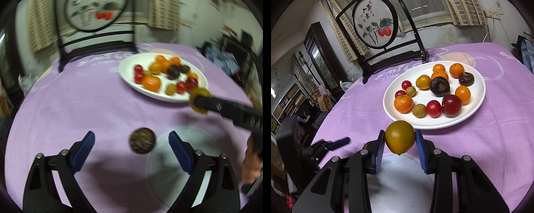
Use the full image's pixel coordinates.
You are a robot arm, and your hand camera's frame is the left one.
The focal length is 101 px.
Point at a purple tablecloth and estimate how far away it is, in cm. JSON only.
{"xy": [74, 98], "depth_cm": 21.6}
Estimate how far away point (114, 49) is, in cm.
39.9
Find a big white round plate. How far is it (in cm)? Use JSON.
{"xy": [129, 81], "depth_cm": 20.2}
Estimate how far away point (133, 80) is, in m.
0.245
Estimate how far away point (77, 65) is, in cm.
33.8
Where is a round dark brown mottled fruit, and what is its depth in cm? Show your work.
Location: (142, 140)
Opposite edges: (129, 146), (155, 136)
Size in the image = sqrt((155 - 129)^2 + (146 - 136)^2) = 28 px
Actual size: about 4.0 cm
Depth = focal length * actual size / size in the image = 101 * 4.0 / 28 = 14.4 cm
